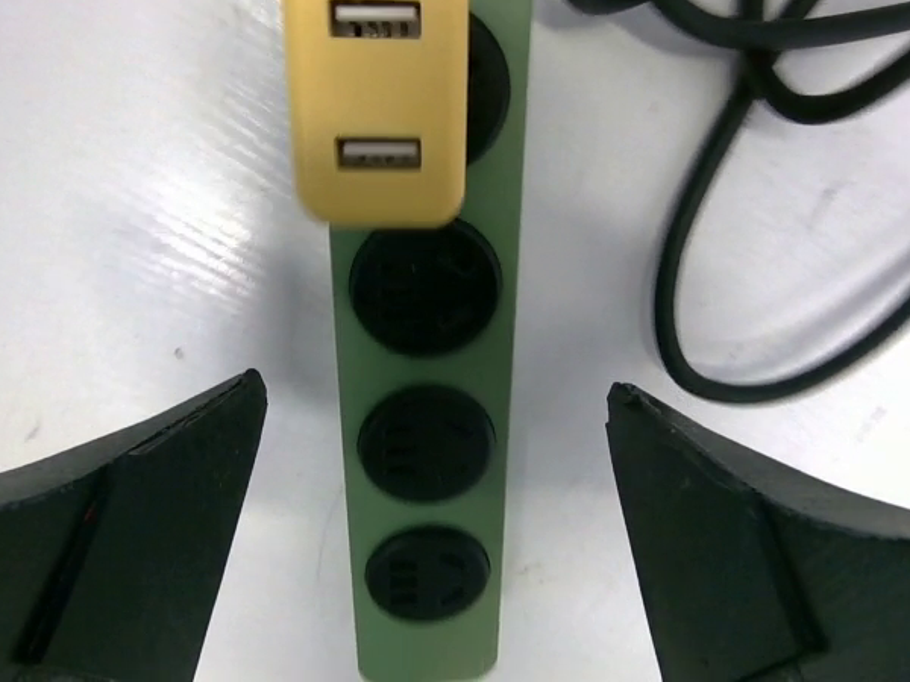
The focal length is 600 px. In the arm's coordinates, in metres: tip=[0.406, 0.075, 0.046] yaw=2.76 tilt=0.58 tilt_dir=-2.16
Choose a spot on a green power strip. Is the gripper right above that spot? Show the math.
Green power strip: at (425, 411)
Where the gripper would land: (434, 387)
Gap right in the picture: about -0.003 m
Gap up in the picture: about -0.007 m
Picture right, in the arm's axes = (cos(yaw), sin(yaw)) = (cos(2.76), sin(2.76)) = (-0.928, 0.372)
Picture up, in the arm's axes = (-sin(yaw), cos(yaw)) = (-0.372, -0.928)
Move = gap right * picture right + gap up * picture up = -0.003 * (-0.928, 0.372) + (-0.007) * (-0.372, -0.928) = (0.005, 0.005) m
New position = tip + move = (0.406, 0.075) + (0.005, 0.005) = (0.411, 0.080) m
Length of the move = sqrt(0.005^2 + 0.005^2) = 0.007 m
Lined up (within 0.02 m)? 0.007 < 0.02, so yes
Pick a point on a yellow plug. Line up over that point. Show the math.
Yellow plug: at (375, 90)
Where the gripper would land: (434, 387)
Gap right in the picture: about -0.012 m
Gap up in the picture: about 0.068 m
Picture right, in the arm's axes = (cos(yaw), sin(yaw)) = (cos(2.76), sin(2.76)) = (-0.928, 0.372)
Picture up, in the arm's axes = (-sin(yaw), cos(yaw)) = (-0.372, -0.928)
Move = gap right * picture right + gap up * picture up = -0.012 * (-0.928, 0.372) + 0.068 * (-0.372, -0.928) = (-0.014, -0.068) m
New position = tip + move = (0.406, 0.075) + (-0.014, -0.068) = (0.392, 0.007) m
Length of the move = sqrt((-0.014)^2 + (-0.068)^2) = 0.069 m
Lined up before moving (within 0.02 m)? 0.069 >= 0.02, so no
